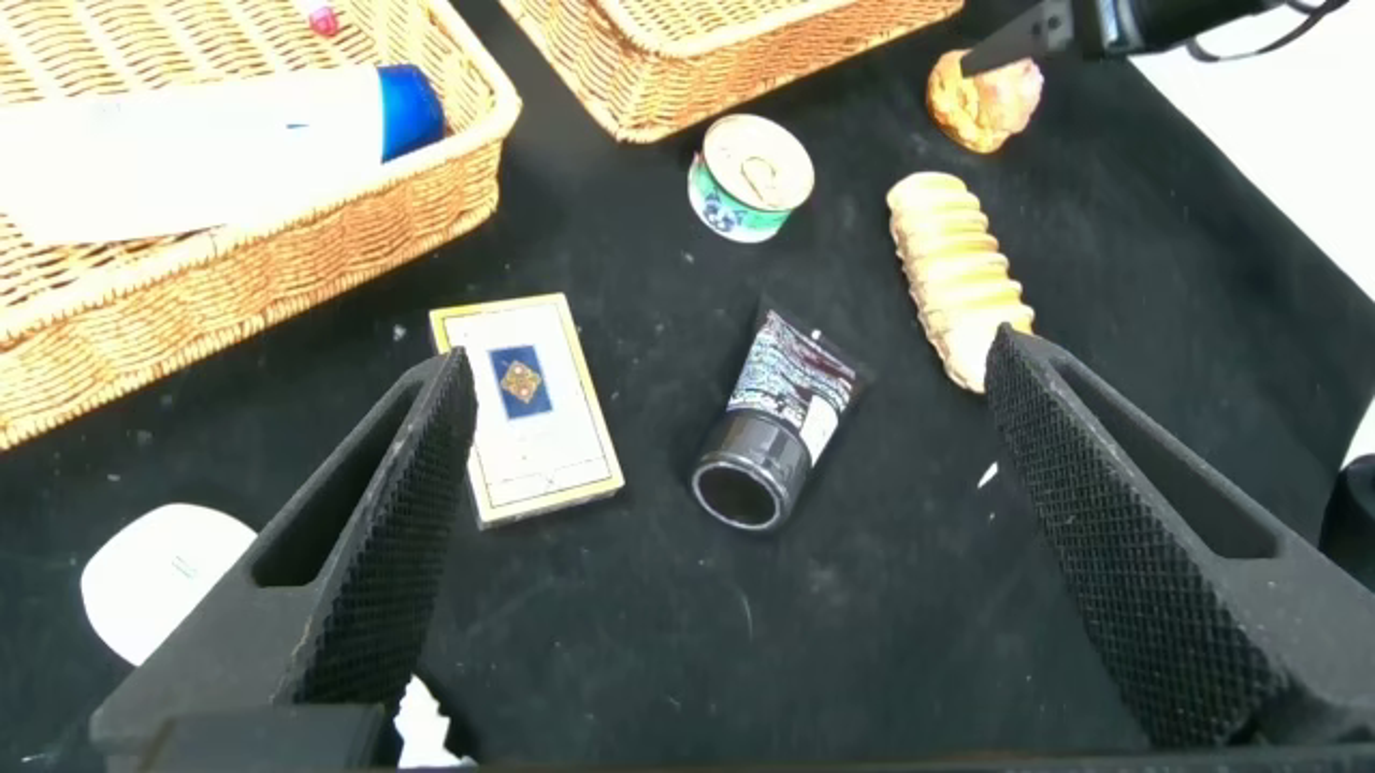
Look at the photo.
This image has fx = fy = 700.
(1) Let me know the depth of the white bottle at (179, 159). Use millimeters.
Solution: approximately 267 millimeters
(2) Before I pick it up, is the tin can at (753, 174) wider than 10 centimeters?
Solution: no
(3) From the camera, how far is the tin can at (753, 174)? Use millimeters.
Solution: approximately 372 millimeters
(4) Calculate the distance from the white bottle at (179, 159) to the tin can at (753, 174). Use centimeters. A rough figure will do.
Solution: approximately 26 centimeters
